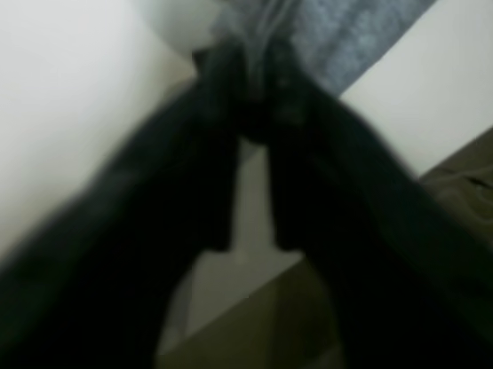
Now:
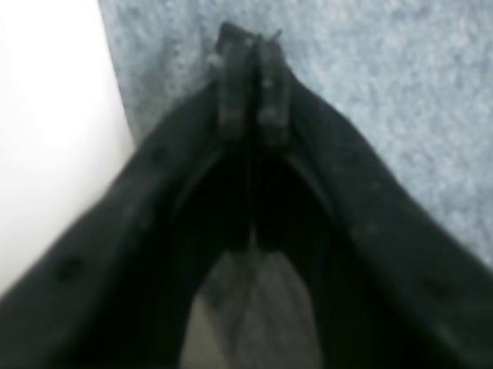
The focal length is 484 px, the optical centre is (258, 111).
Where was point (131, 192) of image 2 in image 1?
on the gripper
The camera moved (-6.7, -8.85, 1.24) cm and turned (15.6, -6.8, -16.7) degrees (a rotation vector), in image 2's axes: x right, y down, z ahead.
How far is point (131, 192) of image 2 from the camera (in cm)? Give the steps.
In image 1: it moves with the camera, so can't triangulate
Depth ≈ 7.4 cm
